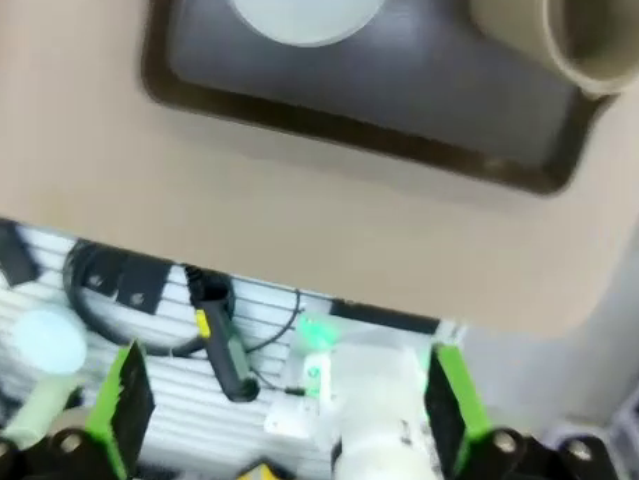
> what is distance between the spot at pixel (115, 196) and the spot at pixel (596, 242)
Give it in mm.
488mm
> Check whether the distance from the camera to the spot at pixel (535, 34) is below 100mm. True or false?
false
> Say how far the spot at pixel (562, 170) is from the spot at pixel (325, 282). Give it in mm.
251mm
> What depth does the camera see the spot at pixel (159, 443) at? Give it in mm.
808mm
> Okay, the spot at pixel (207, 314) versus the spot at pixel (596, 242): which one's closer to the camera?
the spot at pixel (596, 242)
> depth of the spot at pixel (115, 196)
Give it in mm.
446mm
